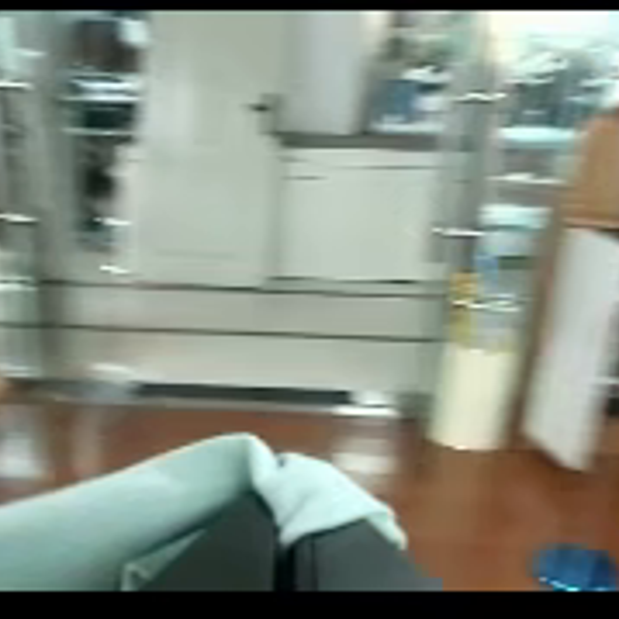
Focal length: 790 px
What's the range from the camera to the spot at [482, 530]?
1784 millimeters
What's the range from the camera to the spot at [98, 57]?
1959 millimeters
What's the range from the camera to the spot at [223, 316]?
2271 millimeters
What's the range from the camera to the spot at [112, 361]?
2326 millimeters
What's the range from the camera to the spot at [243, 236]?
2177 millimeters
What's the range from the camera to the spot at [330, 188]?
2117 millimeters
